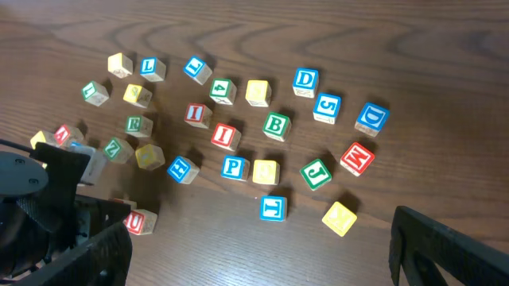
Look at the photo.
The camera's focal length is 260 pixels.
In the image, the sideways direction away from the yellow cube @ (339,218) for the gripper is left.
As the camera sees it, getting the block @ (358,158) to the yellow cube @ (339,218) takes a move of 25 mm to the left, 70 mm down and 9 mm back.
